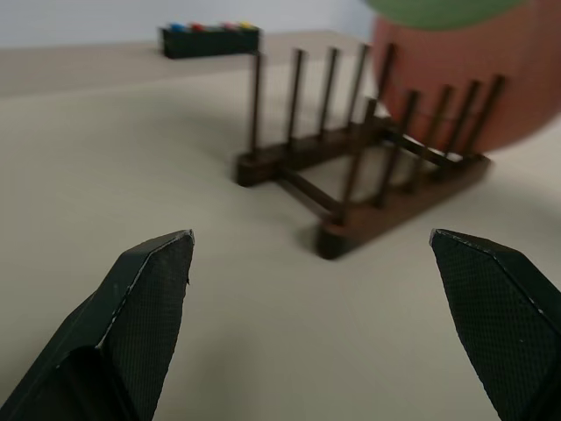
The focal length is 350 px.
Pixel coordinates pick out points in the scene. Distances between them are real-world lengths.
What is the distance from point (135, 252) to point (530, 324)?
8.1 cm

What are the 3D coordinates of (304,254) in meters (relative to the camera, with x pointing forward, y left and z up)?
(0.217, -0.016, -0.027)

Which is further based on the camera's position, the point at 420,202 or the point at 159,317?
the point at 420,202

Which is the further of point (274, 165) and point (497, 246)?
point (274, 165)

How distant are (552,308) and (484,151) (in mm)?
284

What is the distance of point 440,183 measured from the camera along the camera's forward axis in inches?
11.11

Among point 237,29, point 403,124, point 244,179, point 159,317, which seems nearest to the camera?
point 159,317

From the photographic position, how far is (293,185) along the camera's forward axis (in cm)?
27.5

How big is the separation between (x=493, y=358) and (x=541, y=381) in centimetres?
1.3

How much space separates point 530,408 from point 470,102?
23.5cm

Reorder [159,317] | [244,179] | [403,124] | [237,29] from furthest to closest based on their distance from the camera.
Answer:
[237,29]
[244,179]
[403,124]
[159,317]

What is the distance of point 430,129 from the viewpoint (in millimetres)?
236

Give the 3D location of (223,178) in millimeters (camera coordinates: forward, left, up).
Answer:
(278, 46, 26)

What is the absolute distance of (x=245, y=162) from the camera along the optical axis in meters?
0.273

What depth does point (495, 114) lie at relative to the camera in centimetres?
26.7

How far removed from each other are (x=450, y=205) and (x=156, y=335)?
275 millimetres

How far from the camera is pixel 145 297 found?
0.230 ft

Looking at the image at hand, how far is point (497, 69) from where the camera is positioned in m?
0.248

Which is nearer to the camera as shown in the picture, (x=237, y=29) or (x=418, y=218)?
(x=418, y=218)

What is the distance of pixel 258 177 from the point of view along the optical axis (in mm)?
275

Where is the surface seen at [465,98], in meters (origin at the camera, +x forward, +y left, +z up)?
(0.246, -0.134, 0.081)

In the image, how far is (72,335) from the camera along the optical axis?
58mm
